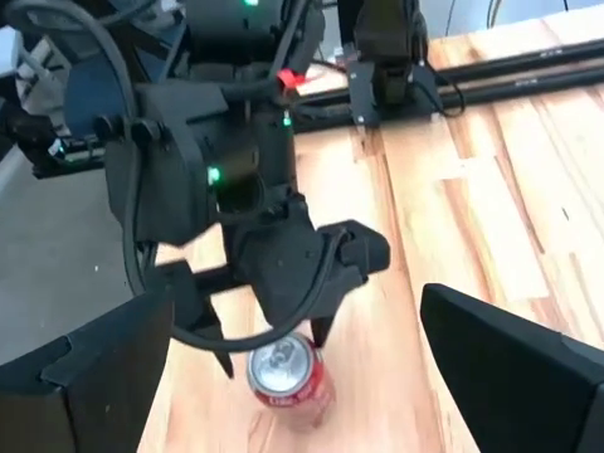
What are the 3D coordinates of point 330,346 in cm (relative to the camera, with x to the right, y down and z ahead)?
(3.0, 13.2, 45.2)

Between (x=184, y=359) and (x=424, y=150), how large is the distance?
1.395ft

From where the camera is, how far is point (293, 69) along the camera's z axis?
0.226m

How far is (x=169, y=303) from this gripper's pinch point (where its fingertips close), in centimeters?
3.5

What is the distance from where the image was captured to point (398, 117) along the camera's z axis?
2.029 feet

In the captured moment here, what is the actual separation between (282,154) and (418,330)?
0.923ft

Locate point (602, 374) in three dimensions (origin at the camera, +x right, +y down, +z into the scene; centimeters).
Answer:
(4.5, 2.2, 6.5)

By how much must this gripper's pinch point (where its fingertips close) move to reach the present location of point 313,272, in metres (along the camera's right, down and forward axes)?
(0.007, 0.008, 0.138)

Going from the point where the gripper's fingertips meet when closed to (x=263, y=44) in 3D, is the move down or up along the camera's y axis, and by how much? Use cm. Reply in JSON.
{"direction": "up", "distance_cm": 12.0}

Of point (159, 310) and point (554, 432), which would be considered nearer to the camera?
point (554, 432)

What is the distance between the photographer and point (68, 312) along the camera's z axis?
5.050 ft

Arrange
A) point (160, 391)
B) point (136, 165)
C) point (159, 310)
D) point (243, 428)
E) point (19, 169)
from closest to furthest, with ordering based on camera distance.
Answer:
point (159, 310) → point (136, 165) → point (243, 428) → point (160, 391) → point (19, 169)

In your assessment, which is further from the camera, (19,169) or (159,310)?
(19,169)

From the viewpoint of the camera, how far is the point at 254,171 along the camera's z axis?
0.750 ft

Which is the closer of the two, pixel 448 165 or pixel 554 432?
pixel 554 432

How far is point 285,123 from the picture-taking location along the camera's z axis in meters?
0.255

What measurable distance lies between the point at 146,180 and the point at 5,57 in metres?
1.388

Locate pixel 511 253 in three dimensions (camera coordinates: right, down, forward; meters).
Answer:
(0.235, 0.031, 0.482)

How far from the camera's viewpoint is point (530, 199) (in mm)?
518

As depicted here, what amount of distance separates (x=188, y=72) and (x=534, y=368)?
0.224 meters

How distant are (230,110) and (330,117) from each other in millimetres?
447

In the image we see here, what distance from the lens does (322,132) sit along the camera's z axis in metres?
0.649

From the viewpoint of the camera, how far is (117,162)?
0.645ft

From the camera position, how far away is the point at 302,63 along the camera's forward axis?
0.230m

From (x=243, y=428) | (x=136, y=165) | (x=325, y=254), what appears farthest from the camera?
(x=243, y=428)

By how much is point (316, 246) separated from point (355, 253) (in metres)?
0.052

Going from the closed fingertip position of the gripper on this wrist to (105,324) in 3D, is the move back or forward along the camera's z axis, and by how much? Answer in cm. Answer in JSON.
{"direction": "back", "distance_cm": 3.3}
